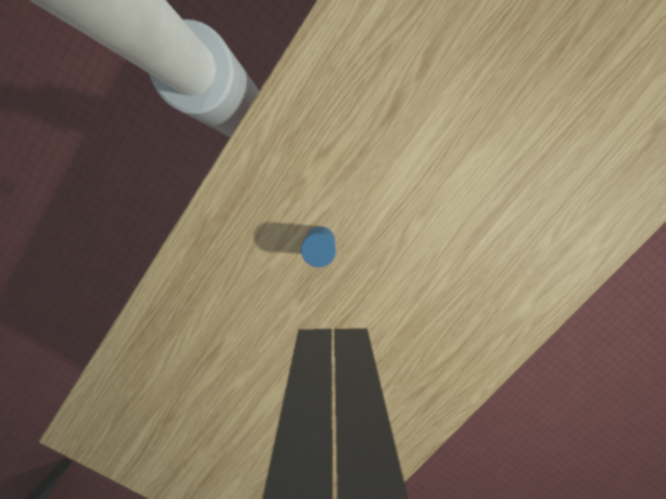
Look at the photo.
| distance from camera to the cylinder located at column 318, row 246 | 11.4 in |
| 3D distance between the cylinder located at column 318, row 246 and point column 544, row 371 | 53.6 in |
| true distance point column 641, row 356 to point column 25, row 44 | 100.7 in |
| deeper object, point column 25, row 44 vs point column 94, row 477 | point column 94, row 477 |
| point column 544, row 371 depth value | 45.5 in |
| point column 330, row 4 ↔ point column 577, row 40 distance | 10.9 in |
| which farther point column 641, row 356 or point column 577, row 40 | point column 641, row 356 |
